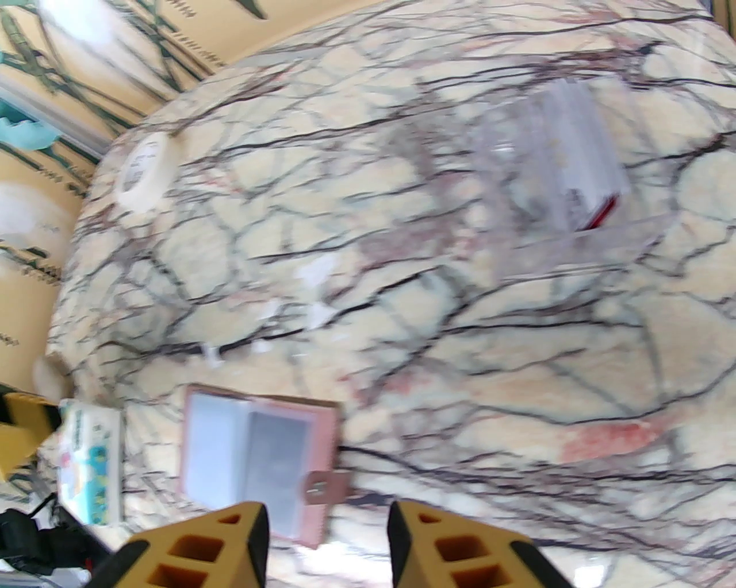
In this image, the depth of the surface at x=490, y=305 is roughly 223 mm.
The straight-line distance between the holder at x=259, y=453 and the surface at x=336, y=490 is 76 mm.
The surface at x=203, y=239 sits 382 mm from the camera.
From the camera's viewpoint, the closer of the holder at x=259, y=453 and the surface at x=171, y=356 is the holder at x=259, y=453.
Of the surface at x=336, y=490 and the surface at x=390, y=386, nearest the camera position is the surface at x=336, y=490.
In this image, the depth of the surface at x=361, y=424 is roughly 242 mm.
The surface at x=294, y=561 lies at roughly 231 mm from the camera.
